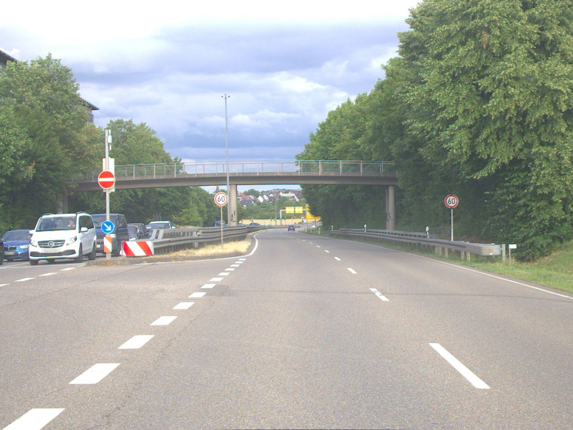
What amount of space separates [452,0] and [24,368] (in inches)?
1429

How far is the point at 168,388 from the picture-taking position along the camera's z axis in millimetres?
11205

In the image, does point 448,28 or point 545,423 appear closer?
point 545,423

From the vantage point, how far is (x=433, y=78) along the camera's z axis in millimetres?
51119

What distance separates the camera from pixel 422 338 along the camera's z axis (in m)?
15.8

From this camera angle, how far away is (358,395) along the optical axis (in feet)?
35.1

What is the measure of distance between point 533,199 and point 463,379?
113 feet

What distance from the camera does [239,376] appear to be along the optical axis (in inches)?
467

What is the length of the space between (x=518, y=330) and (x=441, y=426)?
790 cm

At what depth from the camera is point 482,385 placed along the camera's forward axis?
11413mm

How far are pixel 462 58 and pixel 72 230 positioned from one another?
15.9 meters

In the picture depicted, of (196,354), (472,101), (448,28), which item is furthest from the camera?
(448,28)

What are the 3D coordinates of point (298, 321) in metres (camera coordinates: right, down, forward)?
(0.17, 1.56, 18.02)

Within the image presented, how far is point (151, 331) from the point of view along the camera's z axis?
16631 millimetres

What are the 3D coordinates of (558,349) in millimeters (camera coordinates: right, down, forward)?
(3239, 1590, 14580)

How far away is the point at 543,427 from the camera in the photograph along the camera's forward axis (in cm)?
921

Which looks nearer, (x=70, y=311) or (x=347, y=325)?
(x=347, y=325)

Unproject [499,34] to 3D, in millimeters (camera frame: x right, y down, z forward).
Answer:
(7766, -6561, 44710)

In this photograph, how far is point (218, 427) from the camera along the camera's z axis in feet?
29.6

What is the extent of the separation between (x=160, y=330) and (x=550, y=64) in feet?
98.3

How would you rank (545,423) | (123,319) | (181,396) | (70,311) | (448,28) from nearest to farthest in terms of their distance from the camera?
(545,423) < (181,396) < (123,319) < (70,311) < (448,28)

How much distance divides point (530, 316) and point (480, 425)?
34.2 ft

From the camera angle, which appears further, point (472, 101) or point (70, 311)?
point (472, 101)
